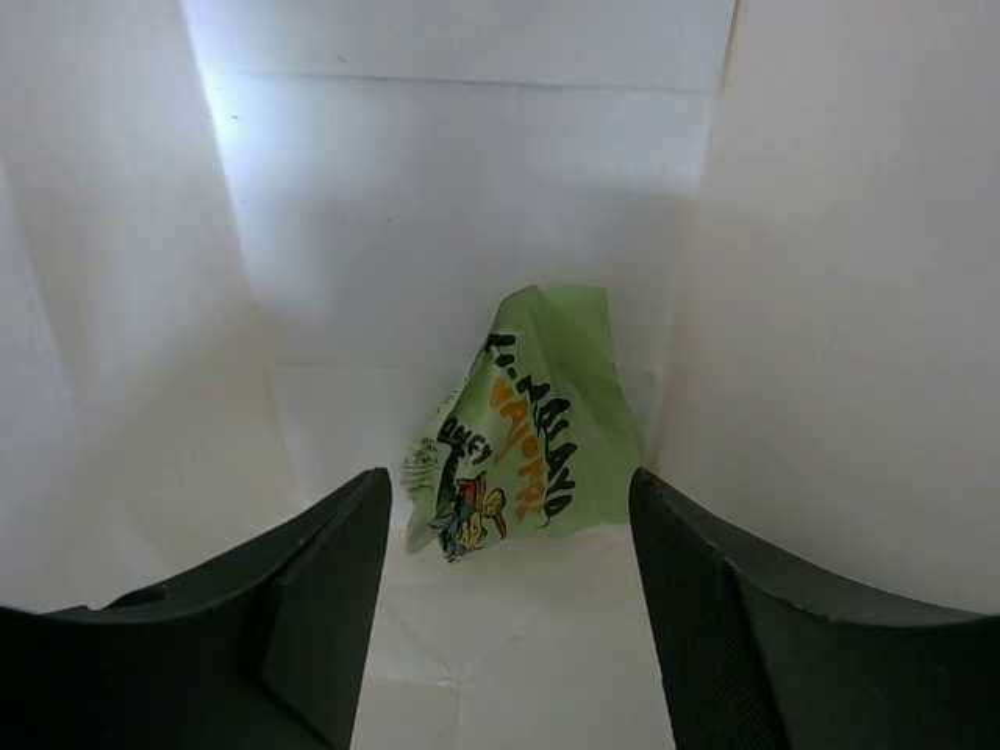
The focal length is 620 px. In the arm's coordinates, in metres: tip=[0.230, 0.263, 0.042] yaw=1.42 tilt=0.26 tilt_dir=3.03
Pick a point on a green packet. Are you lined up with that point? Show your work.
Green packet: at (522, 422)
Spot straight below the gripper: (507, 432)
Offset right in the picture ≈ 0.004 m
Offset up in the picture ≈ 0.000 m
Picture right, in the arm's axes = (cos(yaw), sin(yaw)) = (cos(1.42), sin(1.42)) = (0.150, 0.989)
Picture up, in the arm's axes = (-sin(yaw), cos(yaw)) = (-0.989, 0.150)
Move = offset right * picture right + offset up * picture up = 0.004 * (0.150, 0.989) + 0.000 * (-0.989, 0.150) = (0.001, 0.004) m
Goal = tip + move = (0.230, 0.263) + (0.001, 0.004) = (0.231, 0.267) m
Length of the move = sqrt(0.001^2 + 0.004^2) = 0.004 m
Lined up (within 0.02 m)? 0.004 < 0.02, so yes
